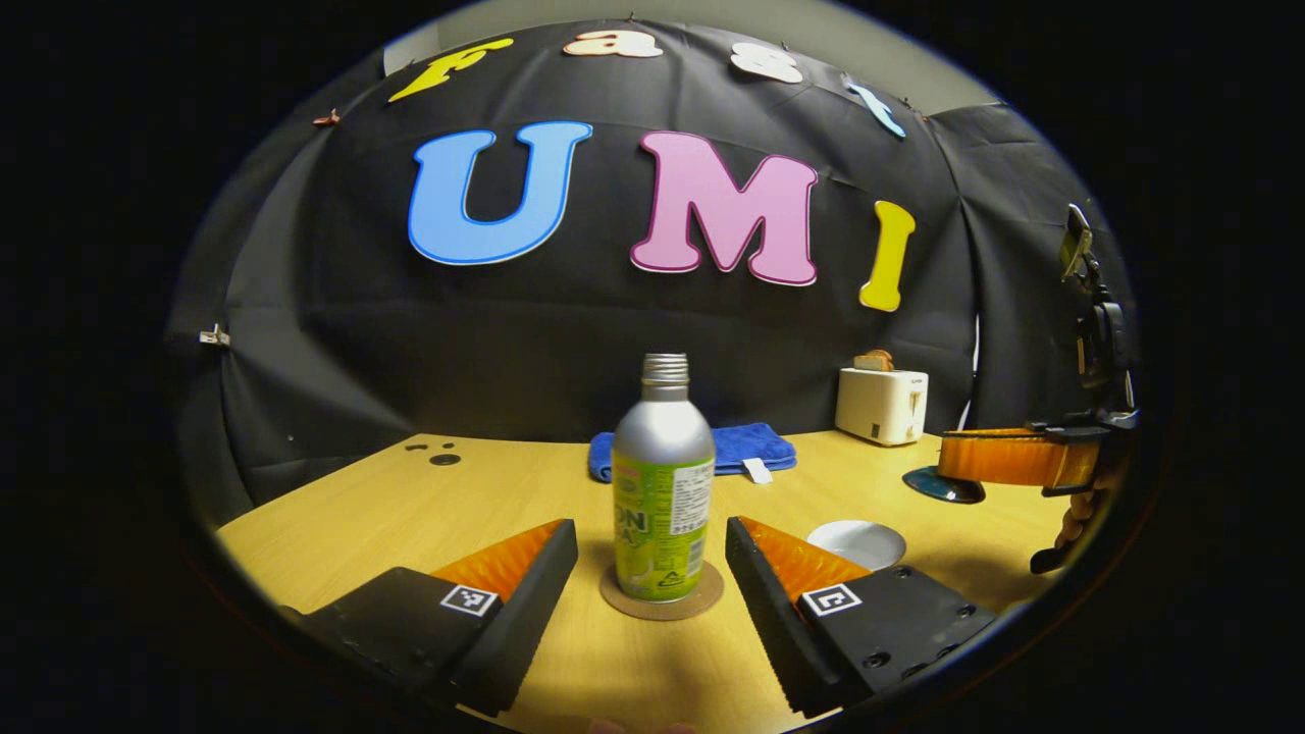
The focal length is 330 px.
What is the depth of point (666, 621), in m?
0.170
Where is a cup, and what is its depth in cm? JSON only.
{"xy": [856, 542], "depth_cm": 21.2}
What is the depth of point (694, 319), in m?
0.524
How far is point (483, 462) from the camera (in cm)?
44.4
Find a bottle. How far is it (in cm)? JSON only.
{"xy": [664, 490], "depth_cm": 17.3}
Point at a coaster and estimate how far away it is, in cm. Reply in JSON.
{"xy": [663, 611], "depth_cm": 17.9}
